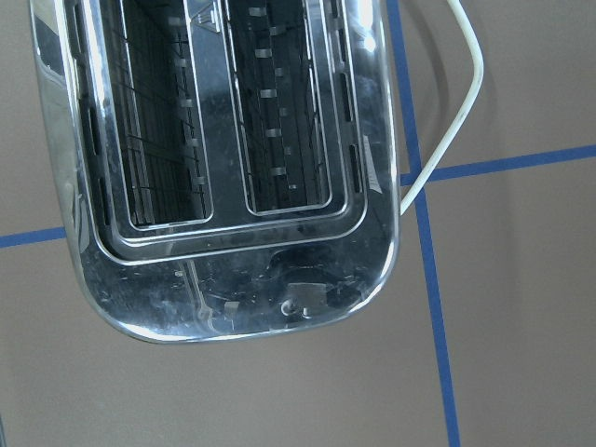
- deeper of the point at (264, 296) and the point at (547, 153): The point at (547, 153)
- depth of the point at (496, 187): 36.6 cm
- the point at (547, 153) ↔ the point at (245, 272) distance: 30.2 cm
- farther from camera (the point at (245, 272) vs the point at (325, 431)): The point at (325, 431)
- the point at (29, 160) z-depth: 37.3 cm
- lens-to-point at (458, 188) distance: 36.7 cm
